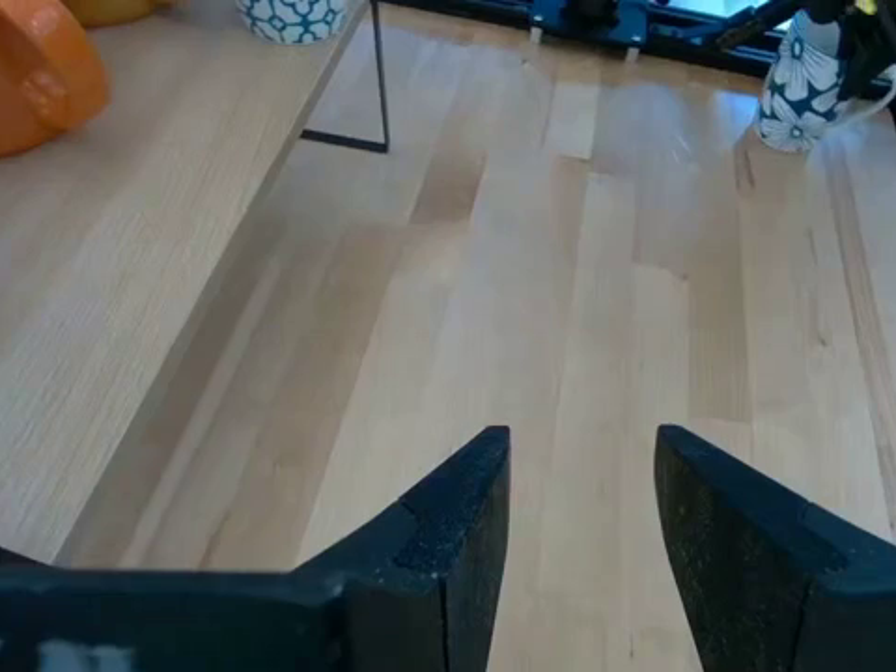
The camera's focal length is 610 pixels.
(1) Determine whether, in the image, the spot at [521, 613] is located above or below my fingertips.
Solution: below
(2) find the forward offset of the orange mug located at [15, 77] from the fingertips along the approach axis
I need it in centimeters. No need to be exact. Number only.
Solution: 19
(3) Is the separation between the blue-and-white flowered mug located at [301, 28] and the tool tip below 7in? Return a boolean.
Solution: false
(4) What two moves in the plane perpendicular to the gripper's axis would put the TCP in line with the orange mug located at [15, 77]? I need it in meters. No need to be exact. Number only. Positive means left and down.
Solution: 0.24, -0.08
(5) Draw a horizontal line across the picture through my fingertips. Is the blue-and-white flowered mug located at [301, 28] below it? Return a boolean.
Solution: false
